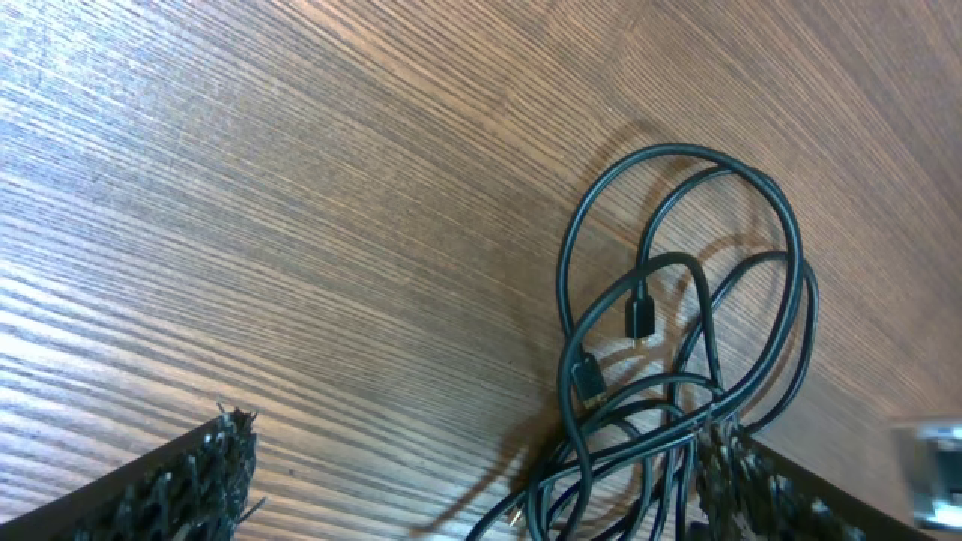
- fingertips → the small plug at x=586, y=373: 17cm
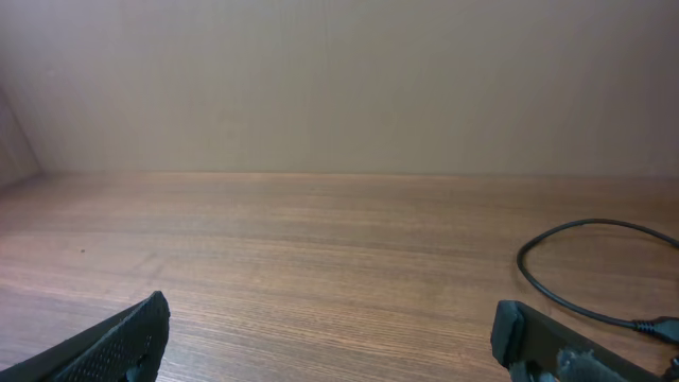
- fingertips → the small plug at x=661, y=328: 33cm
